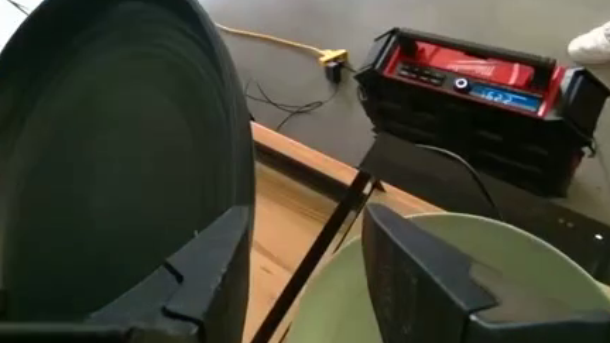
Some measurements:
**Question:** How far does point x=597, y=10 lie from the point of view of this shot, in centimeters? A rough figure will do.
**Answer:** 152 cm

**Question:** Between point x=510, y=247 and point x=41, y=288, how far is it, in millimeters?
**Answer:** 269 mm

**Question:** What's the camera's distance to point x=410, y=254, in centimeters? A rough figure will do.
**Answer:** 8 cm

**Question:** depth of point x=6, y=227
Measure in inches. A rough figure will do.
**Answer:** 9 in

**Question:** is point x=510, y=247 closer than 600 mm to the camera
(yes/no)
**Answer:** yes

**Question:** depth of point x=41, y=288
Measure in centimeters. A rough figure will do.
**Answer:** 21 cm

